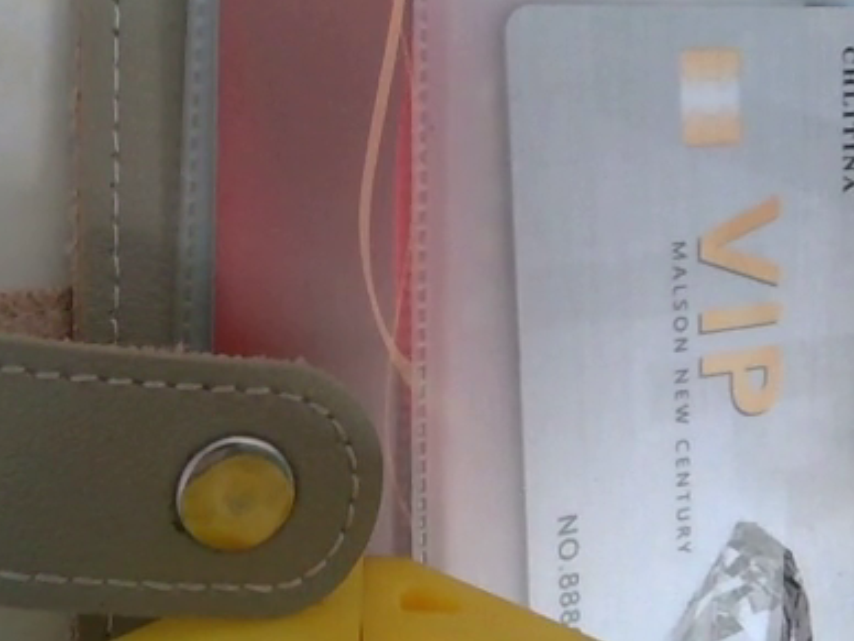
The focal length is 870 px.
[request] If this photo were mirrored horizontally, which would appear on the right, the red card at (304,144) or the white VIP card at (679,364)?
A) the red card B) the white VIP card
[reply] A)
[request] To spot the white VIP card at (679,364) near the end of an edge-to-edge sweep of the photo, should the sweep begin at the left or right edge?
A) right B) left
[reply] B)
